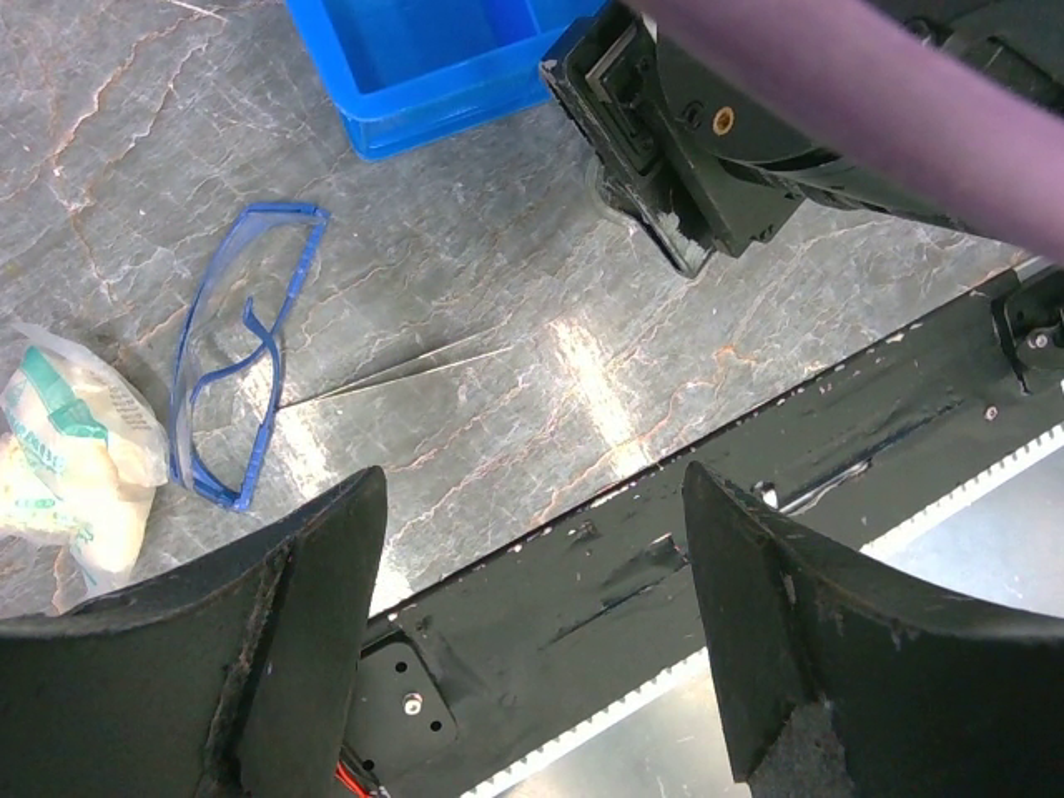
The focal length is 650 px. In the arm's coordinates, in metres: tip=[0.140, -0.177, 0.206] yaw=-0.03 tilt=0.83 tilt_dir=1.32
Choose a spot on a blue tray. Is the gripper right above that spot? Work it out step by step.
Blue tray: at (374, 65)
Spot straight below the gripper: (449, 408)
Offset right in the picture ~ -0.035 m
Offset up in the picture ~ 0.166 m
Picture right, in the arm's axes = (cos(yaw), sin(yaw)) = (cos(-0.03), sin(-0.03)) = (1.000, -0.030)
Picture up, in the arm's axes = (-sin(yaw), cos(yaw)) = (0.030, 1.000)
Move = offset right * picture right + offset up * picture up = -0.035 * (1.000, -0.030) + 0.166 * (0.030, 1.000) = (-0.030, 0.167) m
New position = tip + move = (0.140, -0.177) + (-0.030, 0.167) = (0.110, -0.010) m
Distance to move = sqrt((-0.030)**2 + 0.167**2) = 0.170 m
Lined up (within 0.02 m)? 0.170 >= 0.02, so no
